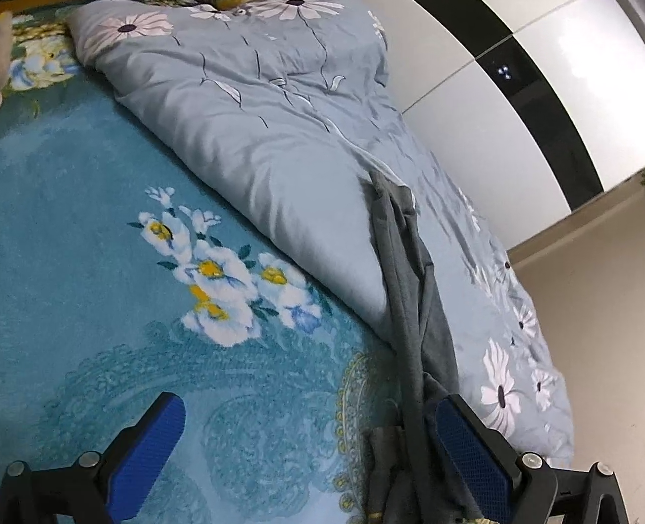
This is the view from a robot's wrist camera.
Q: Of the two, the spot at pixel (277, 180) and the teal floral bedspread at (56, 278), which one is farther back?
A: The spot at pixel (277, 180).
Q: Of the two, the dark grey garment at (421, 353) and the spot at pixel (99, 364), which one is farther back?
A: The dark grey garment at (421, 353).
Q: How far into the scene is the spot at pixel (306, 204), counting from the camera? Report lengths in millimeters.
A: I'd estimate 367 millimeters.
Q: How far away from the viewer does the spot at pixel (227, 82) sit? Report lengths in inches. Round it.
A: 15 inches from the camera.
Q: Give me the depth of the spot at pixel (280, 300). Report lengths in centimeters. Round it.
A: Around 32 centimeters.
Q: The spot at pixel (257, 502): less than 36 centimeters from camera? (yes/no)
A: yes
